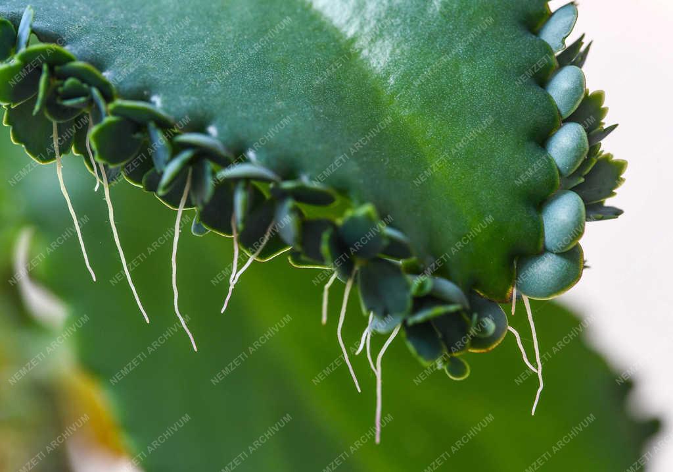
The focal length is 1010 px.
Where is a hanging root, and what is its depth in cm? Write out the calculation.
Position in the image: (175, 253)
Edges: (190, 168), (194, 349)
Span in the image = sqrt((194 - 190)^2 + (349 - 168)^2) = 181 px
True span ≈ 1.9 cm
Depth = focal length * true span / span in the image = 1010 * 1.9 / 181 = 10.6 cm
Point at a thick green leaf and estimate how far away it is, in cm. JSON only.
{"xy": [384, 289], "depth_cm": 9.5}
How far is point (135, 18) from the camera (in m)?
0.11
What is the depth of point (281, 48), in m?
0.11
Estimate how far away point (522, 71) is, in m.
0.11
